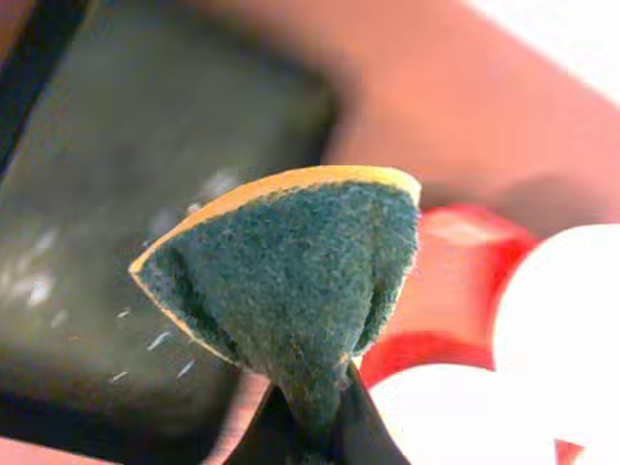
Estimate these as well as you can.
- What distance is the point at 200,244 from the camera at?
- around 0.078 meters
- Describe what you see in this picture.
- A dark green sponge with a yellow-orange edge is pinched in the gripper above a reddish surface, with a blurry dark tray-like object on the left and red and white items on the right.
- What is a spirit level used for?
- It is used to check whether a surface is level or upright.
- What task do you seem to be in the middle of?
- I seem to be holding a sponge, perhaps to wipe the dark tray-like object.
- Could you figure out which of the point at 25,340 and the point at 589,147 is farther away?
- the point at 589,147
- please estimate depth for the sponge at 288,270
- around 0.071 meters
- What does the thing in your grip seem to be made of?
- Foam with a scouring layer
